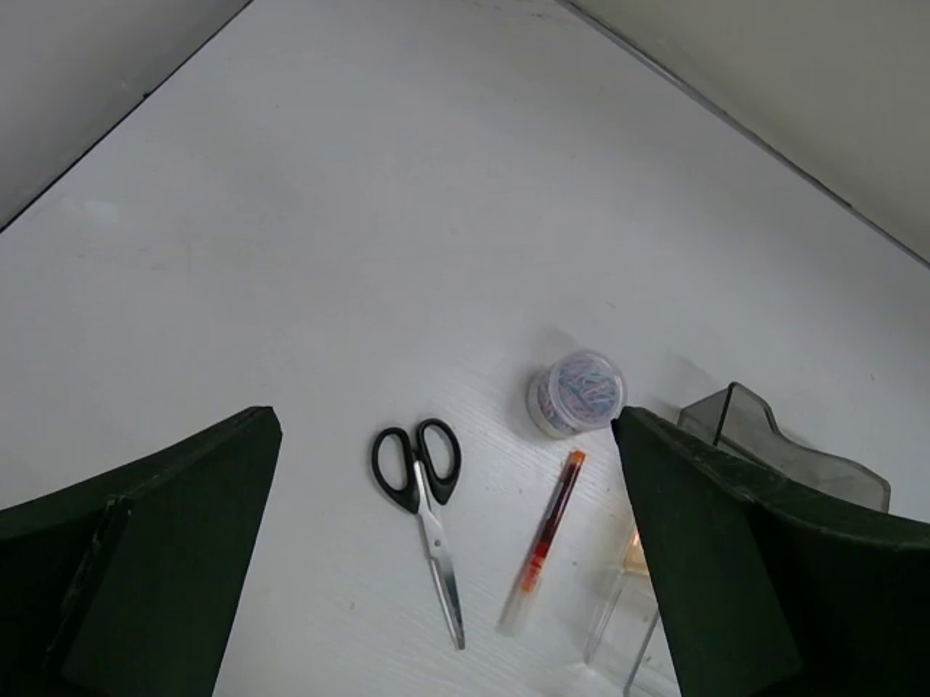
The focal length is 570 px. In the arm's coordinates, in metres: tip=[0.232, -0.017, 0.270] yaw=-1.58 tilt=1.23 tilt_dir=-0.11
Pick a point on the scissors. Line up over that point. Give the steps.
Scissors: pixel (422, 494)
Going straight down, the gripper lands at: (355, 498)
Error right in the image ≈ 0.046 m
Error up in the image ≈ 0.003 m
Image right, in the arm's axes = (cos(yaw), sin(yaw)) = (cos(-1.58), sin(-1.58)) = (-0.009, -1.000)
Image up, in the arm's axes = (-sin(yaw), cos(yaw)) = (1.000, -0.009)
Move = error right * image right + error up * image up = 0.046 * (-0.009, -1.000) + 0.003 * (1.000, -0.009) = (0.003, -0.046) m
Target = tip + move = (0.232, -0.017) + (0.003, -0.046) = (0.235, -0.063) m
Length of the move = sqrt(0.003^2 + (-0.046)^2) = 0.046 m
Lined up before the move (within 0.02 m)? 0.046 >= 0.02, so no
